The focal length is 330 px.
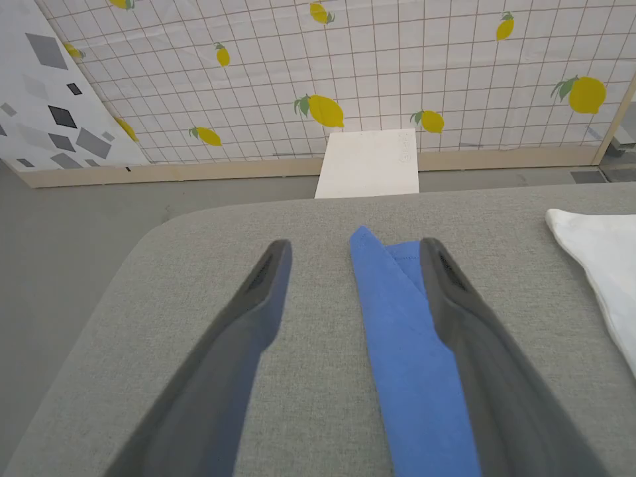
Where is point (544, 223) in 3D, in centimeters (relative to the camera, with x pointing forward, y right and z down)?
(28.1, 20.9, -1.4)

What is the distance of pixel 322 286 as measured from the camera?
11.25 inches

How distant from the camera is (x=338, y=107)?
2.568 ft

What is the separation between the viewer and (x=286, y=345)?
256 mm

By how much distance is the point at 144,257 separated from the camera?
386 mm

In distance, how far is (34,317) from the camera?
2.862 feet

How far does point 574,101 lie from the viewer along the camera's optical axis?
66.7cm

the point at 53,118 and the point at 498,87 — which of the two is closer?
the point at 498,87

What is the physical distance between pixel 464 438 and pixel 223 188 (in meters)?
0.957

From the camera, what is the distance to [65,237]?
1.051 m

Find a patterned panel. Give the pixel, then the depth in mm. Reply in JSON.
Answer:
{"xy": [0, 79], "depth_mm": 857}

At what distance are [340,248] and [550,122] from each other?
727 millimetres

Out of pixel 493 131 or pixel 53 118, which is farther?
pixel 53 118

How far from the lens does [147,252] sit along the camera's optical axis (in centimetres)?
39.1

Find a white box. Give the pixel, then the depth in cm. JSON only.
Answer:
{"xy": [371, 162], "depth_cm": 74.3}

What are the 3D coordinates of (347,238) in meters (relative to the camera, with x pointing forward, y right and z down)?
(0.321, 0.029, -0.001)

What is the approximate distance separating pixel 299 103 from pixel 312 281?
625 mm

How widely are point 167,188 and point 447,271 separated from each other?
3.733 feet

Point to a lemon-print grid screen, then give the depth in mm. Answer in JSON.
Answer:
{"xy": [351, 66], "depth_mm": 700}
